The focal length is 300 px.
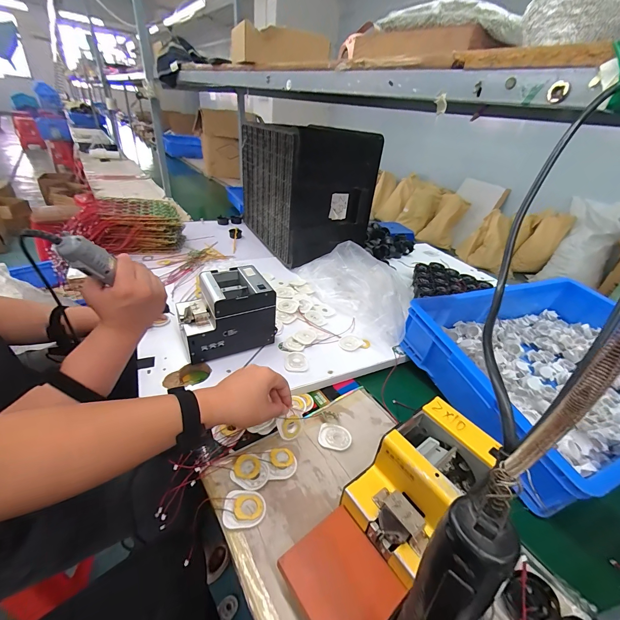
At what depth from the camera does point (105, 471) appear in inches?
12.59

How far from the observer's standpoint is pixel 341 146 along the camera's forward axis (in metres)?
0.894

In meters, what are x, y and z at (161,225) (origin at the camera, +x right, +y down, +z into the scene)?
(-0.500, -0.285, 1.019)

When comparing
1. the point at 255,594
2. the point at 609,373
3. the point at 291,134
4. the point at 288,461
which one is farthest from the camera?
the point at 291,134

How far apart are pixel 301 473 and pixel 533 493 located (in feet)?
1.210

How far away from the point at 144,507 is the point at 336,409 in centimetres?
40.1

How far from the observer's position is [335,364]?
65.7 centimetres

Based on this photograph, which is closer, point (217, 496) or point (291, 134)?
point (217, 496)

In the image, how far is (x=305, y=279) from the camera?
92.2 centimetres

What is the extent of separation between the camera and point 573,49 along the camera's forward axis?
0.273 metres

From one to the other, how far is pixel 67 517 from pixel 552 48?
0.887m

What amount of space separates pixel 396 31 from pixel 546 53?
34.4cm

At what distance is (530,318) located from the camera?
880 mm

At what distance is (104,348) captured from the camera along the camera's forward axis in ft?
1.508

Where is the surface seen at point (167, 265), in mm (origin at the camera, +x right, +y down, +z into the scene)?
(-463, -144, 981)

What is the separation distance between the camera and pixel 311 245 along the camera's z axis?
100.8 centimetres

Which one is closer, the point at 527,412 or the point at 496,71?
the point at 496,71

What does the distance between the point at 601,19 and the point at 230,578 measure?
1335 millimetres

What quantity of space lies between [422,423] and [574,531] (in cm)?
48.9

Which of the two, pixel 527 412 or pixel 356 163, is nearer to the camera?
pixel 527 412

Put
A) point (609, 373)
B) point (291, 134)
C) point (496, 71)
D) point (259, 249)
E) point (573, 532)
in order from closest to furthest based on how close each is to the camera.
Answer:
point (609, 373), point (496, 71), point (573, 532), point (291, 134), point (259, 249)

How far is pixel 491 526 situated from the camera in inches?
6.41

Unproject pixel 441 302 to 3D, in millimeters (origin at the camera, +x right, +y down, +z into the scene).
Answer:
(307, -17, 705)
